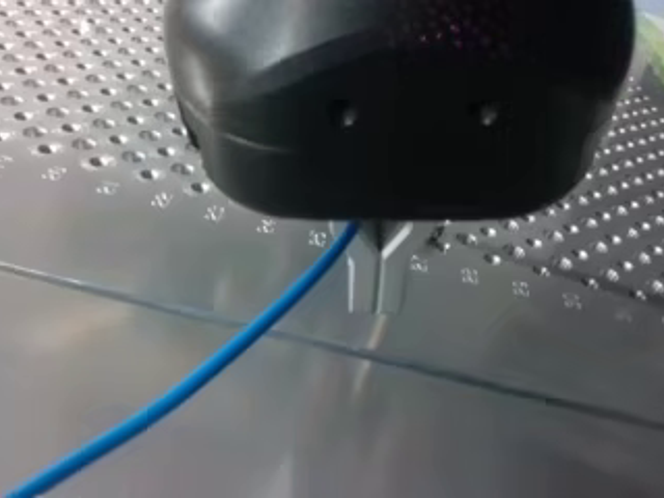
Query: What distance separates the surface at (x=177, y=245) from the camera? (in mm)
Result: Somewhere near 217 mm.
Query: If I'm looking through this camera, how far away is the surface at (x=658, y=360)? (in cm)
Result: I'd say 22.4 cm.
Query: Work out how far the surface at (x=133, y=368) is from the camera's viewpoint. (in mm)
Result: The surface at (x=133, y=368) sits about 171 mm away.
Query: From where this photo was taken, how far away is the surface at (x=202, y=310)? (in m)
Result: Roughly 0.194 m.
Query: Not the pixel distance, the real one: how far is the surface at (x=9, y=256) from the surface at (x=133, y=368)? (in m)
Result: Straight line: 0.060 m.
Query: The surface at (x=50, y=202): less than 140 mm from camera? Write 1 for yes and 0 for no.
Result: 0
